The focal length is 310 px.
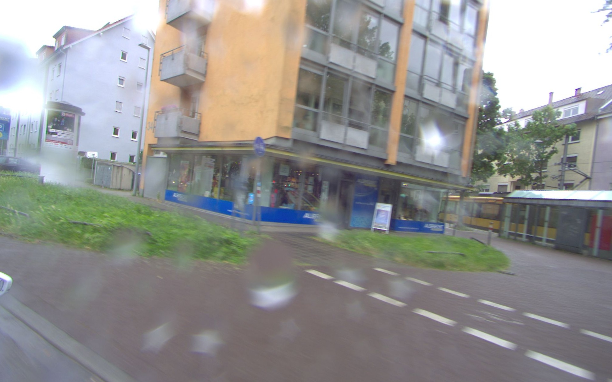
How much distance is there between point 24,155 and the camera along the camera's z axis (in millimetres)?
43284

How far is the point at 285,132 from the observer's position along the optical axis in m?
10.8

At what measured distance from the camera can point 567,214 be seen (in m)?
16.1

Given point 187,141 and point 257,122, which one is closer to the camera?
point 257,122

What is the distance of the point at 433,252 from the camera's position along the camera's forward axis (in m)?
8.80

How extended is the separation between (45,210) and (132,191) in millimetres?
16588

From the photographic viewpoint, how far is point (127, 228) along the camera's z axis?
20.2 feet

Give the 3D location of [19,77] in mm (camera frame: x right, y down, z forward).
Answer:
(-47166, -19258, 51579)

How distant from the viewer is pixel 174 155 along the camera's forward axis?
54.2ft

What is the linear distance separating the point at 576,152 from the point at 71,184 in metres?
43.6

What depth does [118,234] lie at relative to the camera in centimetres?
605

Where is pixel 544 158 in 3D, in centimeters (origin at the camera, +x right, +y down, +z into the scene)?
(2409, -404, 3196)

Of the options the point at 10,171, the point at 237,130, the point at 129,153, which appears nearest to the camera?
the point at 237,130

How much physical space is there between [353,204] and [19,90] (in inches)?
2466

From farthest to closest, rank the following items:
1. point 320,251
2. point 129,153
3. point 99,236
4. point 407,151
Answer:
point 129,153, point 407,151, point 320,251, point 99,236

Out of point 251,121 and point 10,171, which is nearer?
point 251,121

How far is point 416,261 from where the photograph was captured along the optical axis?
831 centimetres

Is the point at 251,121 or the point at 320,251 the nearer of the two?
the point at 320,251

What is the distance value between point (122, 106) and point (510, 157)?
144 feet

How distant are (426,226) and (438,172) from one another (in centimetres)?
282

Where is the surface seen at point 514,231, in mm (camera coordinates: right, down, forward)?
(15035, 2253, 22846)

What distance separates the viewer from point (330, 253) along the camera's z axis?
27.3 feet

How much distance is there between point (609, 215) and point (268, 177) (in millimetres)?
17996
